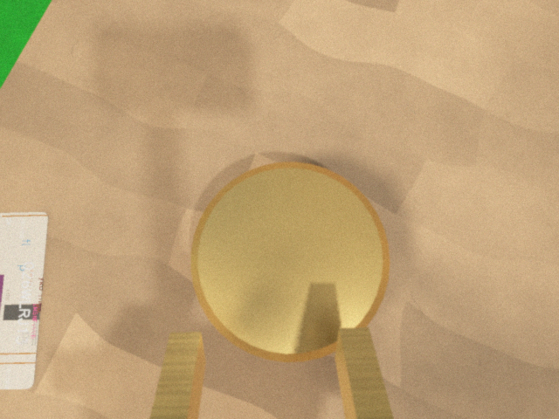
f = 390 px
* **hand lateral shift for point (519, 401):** right by 12 cm
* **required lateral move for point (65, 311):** left
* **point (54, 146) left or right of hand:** left
